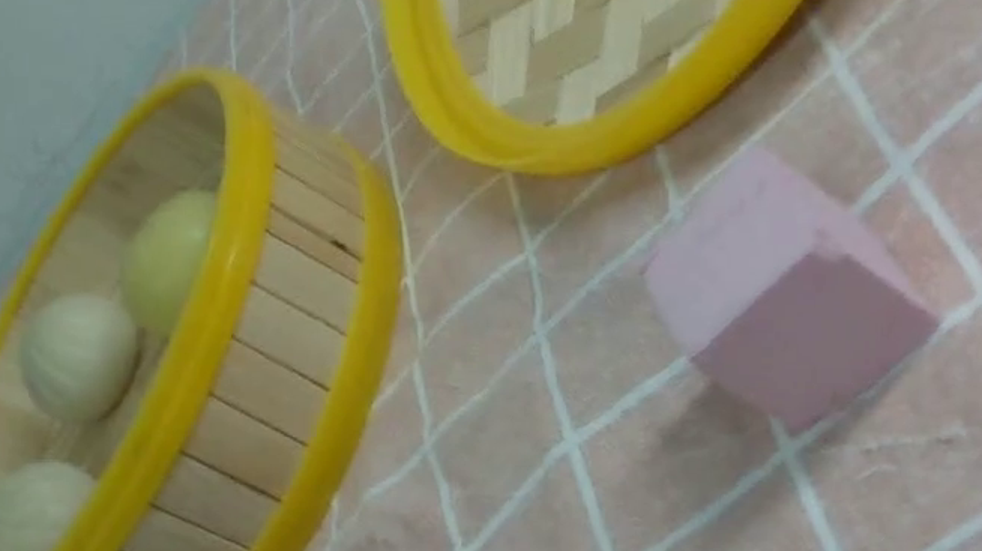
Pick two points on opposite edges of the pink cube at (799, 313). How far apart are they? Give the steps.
Actual size: about 4.9 cm
Endpoints: (694, 208), (871, 385)
Apparent size = sqrt((871 - 694)^2 + (385 - 208)^2) = 250 px
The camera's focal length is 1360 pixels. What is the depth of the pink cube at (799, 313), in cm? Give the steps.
Distance = focal length * actual size / apparent size = 1360 * 4.9 / 250 = 26.7 cm
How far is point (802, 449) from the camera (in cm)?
27.8
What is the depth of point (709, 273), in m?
0.268
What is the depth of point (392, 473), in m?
0.408
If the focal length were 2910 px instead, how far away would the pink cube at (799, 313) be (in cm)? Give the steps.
Distance = focal length * actual size / apparent size = 2910 * 4.9 / 250 = 57.0 cm
